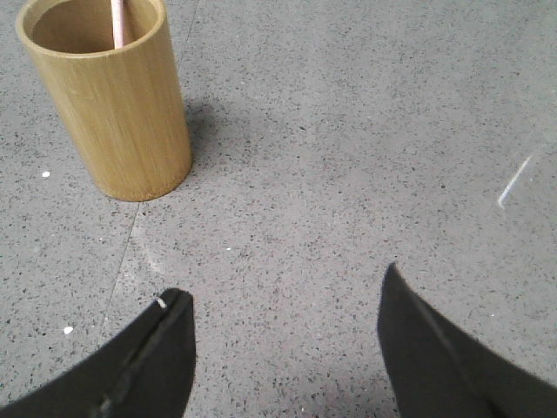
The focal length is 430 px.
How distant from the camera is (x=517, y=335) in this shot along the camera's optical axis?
0.909ft

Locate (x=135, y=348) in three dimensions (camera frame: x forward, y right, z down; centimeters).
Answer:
(8.2, -2.7, 2.9)

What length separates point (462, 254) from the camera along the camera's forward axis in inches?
12.24

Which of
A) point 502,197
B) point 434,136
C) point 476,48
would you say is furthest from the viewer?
point 476,48

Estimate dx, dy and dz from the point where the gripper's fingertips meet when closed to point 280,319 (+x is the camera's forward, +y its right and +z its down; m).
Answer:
(0.163, 0.000, 0.046)

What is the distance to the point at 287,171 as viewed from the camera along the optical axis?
35.2cm

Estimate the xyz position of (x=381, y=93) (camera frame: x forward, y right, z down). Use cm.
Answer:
(41.1, 10.1, -10.1)

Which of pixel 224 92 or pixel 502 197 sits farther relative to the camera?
pixel 224 92

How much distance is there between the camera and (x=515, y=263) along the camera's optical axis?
30.8cm

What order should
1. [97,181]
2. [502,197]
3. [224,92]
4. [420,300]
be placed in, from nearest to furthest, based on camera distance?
[420,300]
[97,181]
[502,197]
[224,92]

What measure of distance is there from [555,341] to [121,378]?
0.294 m

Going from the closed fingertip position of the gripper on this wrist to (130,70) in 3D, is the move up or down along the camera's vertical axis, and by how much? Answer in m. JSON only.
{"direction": "up", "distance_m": 0.103}

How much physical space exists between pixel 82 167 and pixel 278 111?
0.569ft

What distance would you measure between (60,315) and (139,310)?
50 millimetres

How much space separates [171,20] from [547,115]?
0.390 metres

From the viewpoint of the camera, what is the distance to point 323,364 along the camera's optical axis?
26.4 centimetres

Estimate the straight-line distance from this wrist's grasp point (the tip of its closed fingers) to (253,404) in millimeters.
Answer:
160

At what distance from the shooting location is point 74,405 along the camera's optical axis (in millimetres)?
65

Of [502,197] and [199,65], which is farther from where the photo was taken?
[199,65]

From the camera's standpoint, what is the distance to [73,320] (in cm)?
27.6

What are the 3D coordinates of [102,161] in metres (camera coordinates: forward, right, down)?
(0.292, -0.118, -0.025)

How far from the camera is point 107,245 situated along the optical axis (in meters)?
0.308

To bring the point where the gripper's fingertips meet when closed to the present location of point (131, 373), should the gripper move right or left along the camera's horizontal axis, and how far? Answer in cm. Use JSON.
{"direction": "left", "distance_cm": 2.8}

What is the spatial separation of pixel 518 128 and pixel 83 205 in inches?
14.76

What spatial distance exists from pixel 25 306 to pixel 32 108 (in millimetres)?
193

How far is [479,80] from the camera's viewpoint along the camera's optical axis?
1.395 ft

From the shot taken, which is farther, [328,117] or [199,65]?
[199,65]
